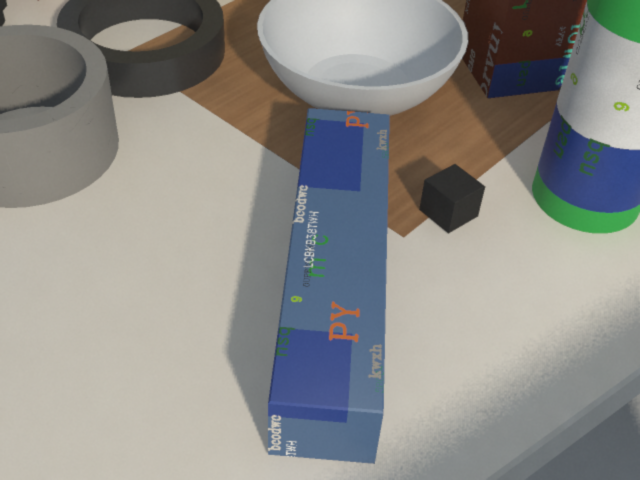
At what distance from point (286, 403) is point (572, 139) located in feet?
0.65

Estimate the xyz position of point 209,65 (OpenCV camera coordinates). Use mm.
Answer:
(-68, -107, 509)

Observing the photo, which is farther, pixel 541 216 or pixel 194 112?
pixel 194 112

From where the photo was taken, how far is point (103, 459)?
33.0 centimetres

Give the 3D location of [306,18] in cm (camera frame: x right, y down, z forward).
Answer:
(-0.8, -13.8, 52.0)

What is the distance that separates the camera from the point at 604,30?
36.3 cm

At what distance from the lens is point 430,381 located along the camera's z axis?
1.189 ft

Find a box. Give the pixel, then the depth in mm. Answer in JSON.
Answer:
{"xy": [334, 295], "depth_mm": 344}

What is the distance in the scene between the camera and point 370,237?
1.209ft

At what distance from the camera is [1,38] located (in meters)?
0.45

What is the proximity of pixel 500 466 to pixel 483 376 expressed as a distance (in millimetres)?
44

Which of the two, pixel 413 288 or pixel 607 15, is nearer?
pixel 607 15

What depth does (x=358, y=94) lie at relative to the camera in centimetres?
44.2

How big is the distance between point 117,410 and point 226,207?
0.13 m

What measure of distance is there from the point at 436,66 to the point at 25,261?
26.1 centimetres

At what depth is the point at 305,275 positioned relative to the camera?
351 mm

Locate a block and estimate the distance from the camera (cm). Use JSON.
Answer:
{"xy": [451, 198], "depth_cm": 41.3}

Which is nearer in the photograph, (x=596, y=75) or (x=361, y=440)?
(x=361, y=440)

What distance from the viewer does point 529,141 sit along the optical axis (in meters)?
0.48
